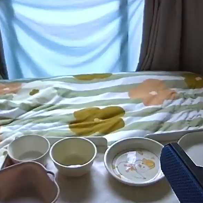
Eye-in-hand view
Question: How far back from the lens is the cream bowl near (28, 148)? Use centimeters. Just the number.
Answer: 61.1

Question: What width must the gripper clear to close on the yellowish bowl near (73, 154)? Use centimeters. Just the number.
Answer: 11.9

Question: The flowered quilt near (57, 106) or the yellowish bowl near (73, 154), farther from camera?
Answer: flowered quilt

